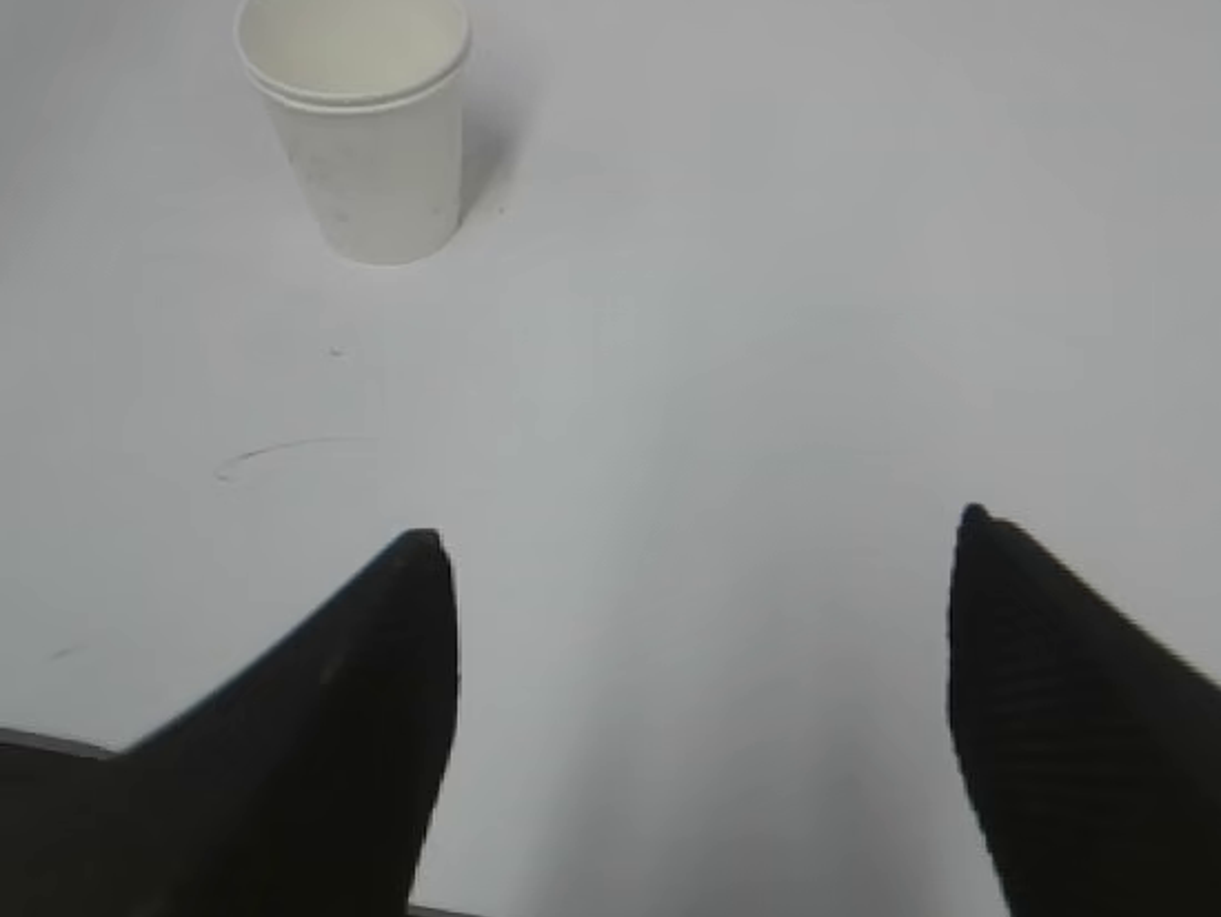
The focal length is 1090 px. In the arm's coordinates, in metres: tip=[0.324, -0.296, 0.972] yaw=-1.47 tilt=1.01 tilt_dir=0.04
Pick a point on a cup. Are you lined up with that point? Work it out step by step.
Cup: pixel (362, 107)
Going straight down, the gripper lands at: (618, 874)
Gap right in the picture ≈ -0.089 m
Gap up in the picture ≈ 0.208 m
Picture right, in the arm's axes = (cos(yaw), sin(yaw)) = (cos(-1.47), sin(-1.47)) = (0.101, -0.995)
Picture up, in the arm's axes = (-sin(yaw), cos(yaw)) = (0.995, 0.101)
Move = gap right · picture right + gap up · picture up = -0.089 · (0.101, -0.995) + 0.208 · (0.995, 0.101) = (0.198, 0.110) m
Target = tip + move = (0.324, -0.296) + (0.198, 0.110) = (0.522, -0.186) m
Length of the move = √(0.198² + 0.110²) = 0.227 m
Lined up (within 0.02 m)? 0.227 ≥ 0.02, so no
